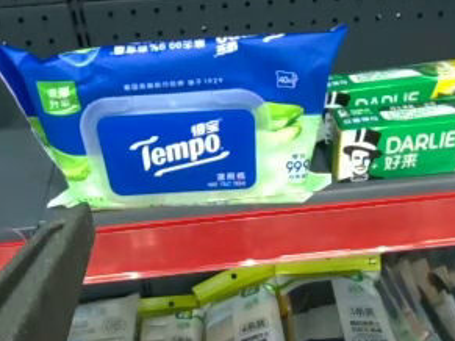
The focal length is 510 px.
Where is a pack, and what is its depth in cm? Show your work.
Position in the image: (175, 122)
Edge pixels: (32, 129), (321, 114)
Apparent span = √((321 - 32)² + (129 - 114)²) = 289 px
True span ≈ 18.9 cm
Distance = focal length × true span / apparent span = 510 × 18.9 / 289 = 33.4 cm
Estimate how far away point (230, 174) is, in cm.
35.8
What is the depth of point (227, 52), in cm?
31.2
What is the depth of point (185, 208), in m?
0.368
